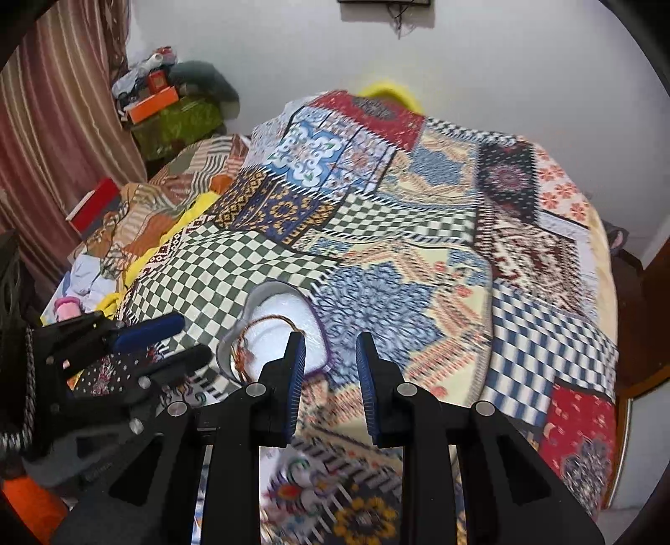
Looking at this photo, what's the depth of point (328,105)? 46.7 cm
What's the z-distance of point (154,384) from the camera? 10.7 cm
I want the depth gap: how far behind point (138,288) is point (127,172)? 90.2 cm
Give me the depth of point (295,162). 42.0 cm
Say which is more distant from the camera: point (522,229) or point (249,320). point (522,229)
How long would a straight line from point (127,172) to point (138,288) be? 152.6 cm
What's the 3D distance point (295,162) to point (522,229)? 41.0 cm
